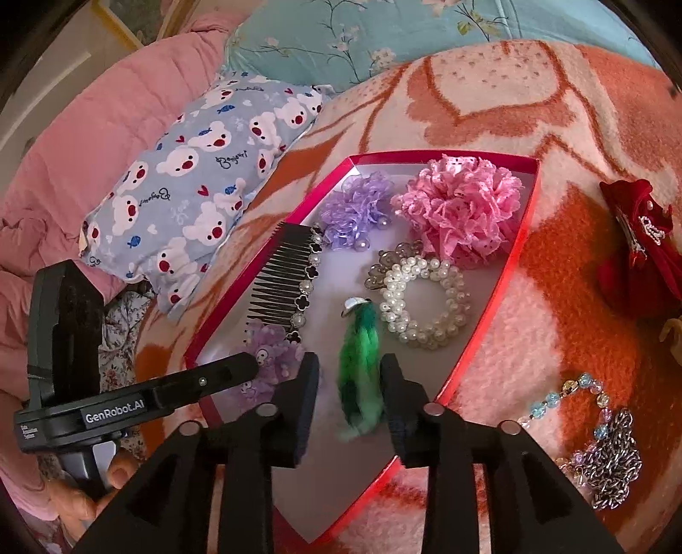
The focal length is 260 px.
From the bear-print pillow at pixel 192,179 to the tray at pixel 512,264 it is 42.8 centimetres.
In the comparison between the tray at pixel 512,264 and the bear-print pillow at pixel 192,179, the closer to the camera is the tray.
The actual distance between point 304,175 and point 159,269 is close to 27.4 centimetres.
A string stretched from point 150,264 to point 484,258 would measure 44.4 centimetres.
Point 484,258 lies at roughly 13.3 centimetres from the camera.
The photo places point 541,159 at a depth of 16.2 centimetres.
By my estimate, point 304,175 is 37.2 centimetres from the camera.
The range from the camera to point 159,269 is 34.0 centimetres.
